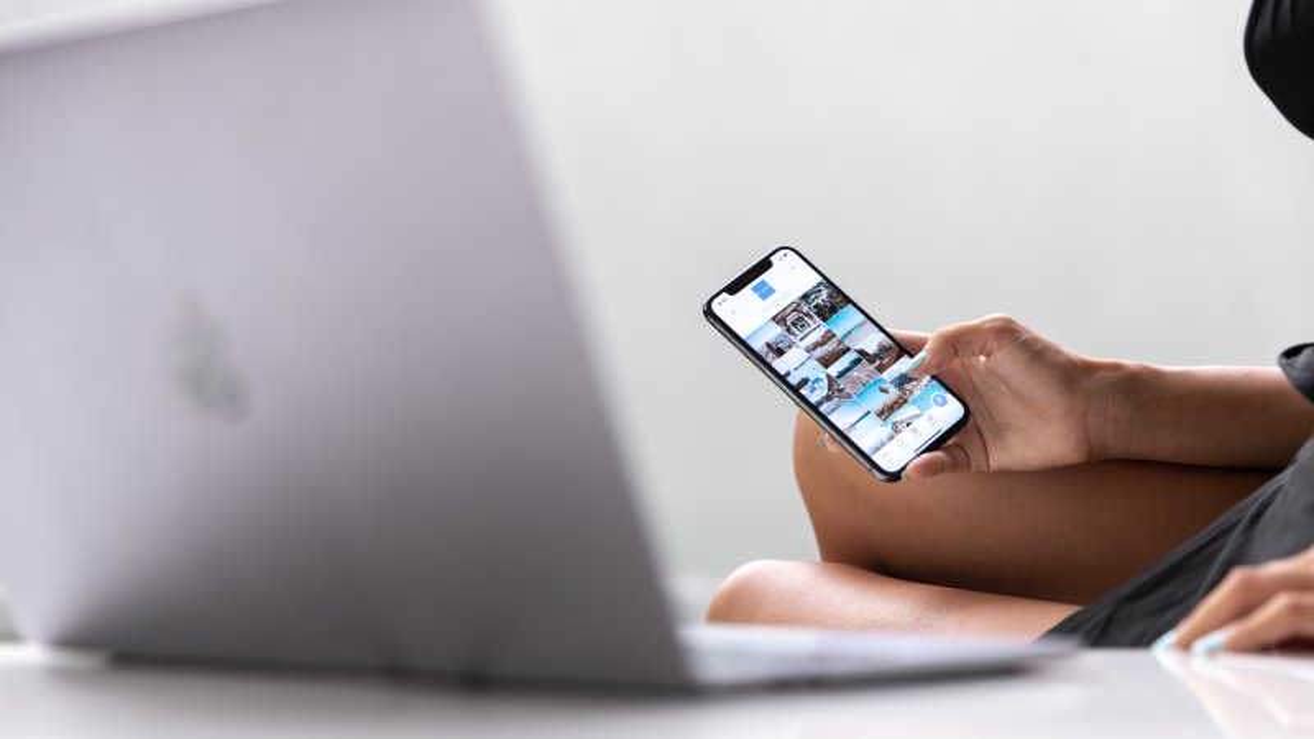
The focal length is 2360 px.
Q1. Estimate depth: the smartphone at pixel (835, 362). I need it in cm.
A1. 117.5

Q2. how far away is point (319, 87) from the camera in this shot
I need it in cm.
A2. 72.0

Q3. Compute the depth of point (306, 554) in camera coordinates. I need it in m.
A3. 0.755

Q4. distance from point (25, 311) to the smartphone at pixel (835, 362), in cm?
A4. 50.2

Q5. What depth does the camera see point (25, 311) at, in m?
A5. 0.768

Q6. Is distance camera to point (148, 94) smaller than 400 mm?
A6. no

